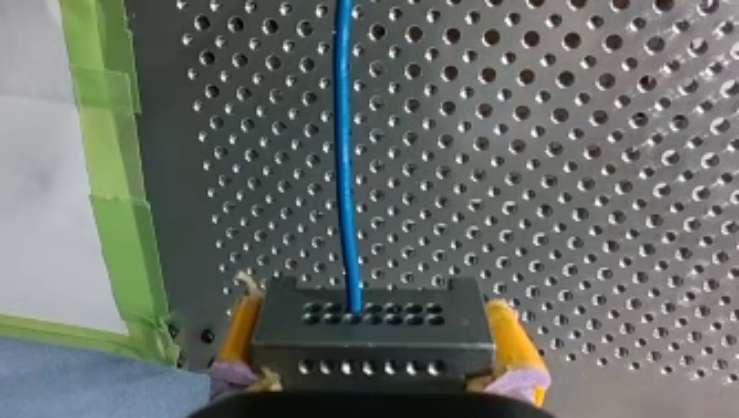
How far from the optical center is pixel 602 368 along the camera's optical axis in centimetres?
44.4

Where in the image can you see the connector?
(372, 357)

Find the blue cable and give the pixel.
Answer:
(346, 116)

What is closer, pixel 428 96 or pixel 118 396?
pixel 428 96

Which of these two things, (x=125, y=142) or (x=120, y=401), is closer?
(x=125, y=142)

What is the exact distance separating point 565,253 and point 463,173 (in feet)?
0.265

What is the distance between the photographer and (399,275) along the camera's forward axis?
439 mm

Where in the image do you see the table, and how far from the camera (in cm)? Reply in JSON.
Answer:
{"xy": [613, 160], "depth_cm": 37.0}

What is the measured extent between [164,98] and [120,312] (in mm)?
194

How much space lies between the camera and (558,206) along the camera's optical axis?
39.1cm

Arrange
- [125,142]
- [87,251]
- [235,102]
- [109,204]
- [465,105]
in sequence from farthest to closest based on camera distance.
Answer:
[87,251]
[109,204]
[125,142]
[235,102]
[465,105]

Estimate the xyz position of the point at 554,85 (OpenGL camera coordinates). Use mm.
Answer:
(98, 66, -355)

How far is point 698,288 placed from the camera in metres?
0.400

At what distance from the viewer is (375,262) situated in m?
0.437

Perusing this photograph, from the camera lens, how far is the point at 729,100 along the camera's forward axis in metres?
0.342

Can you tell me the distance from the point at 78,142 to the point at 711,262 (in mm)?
399

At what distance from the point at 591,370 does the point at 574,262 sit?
89 millimetres

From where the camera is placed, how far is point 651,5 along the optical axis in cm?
32.7

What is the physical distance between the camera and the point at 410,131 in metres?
0.385

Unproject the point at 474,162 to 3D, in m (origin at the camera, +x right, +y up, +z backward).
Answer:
(0.061, 0.027, -0.387)
